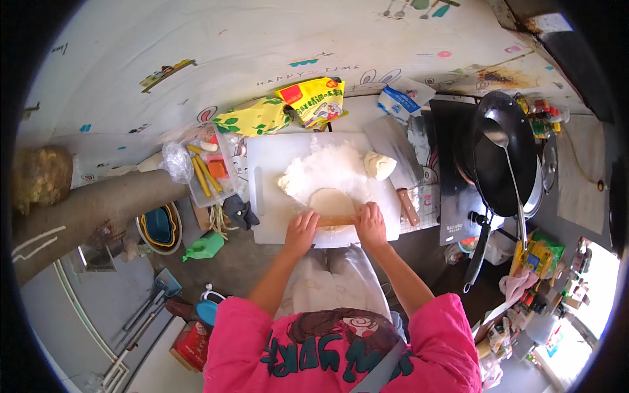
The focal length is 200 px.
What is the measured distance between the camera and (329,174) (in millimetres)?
538

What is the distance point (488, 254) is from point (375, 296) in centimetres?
118.4

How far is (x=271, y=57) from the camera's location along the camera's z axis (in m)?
0.222

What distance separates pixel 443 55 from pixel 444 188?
0.357 m

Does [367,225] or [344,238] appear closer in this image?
[367,225]

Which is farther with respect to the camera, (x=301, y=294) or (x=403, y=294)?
(x=301, y=294)

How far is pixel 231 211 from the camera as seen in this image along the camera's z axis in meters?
0.569

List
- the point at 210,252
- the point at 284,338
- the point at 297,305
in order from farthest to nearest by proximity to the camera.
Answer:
the point at 210,252, the point at 297,305, the point at 284,338

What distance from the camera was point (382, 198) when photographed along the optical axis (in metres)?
0.554

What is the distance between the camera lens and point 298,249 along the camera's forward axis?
50.1 cm

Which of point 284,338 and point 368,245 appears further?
point 368,245

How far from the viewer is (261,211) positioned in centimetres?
57.1

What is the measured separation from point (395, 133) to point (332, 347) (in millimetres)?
529

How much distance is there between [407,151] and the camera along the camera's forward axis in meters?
0.526

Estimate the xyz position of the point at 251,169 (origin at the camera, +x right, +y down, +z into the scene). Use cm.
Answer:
(-18.5, -10.8, 54.3)

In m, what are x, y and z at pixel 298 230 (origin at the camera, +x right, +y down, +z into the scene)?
(-0.047, 0.058, 0.508)

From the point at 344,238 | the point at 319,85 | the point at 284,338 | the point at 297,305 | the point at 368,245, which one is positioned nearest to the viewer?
the point at 284,338

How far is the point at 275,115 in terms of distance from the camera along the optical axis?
0.374 m

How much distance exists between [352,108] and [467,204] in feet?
1.484

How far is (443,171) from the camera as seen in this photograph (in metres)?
0.472

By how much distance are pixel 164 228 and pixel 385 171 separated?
3.325 ft

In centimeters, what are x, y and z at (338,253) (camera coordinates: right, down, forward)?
(7.8, 17.0, 73.5)

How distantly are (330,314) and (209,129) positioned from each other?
54.2cm
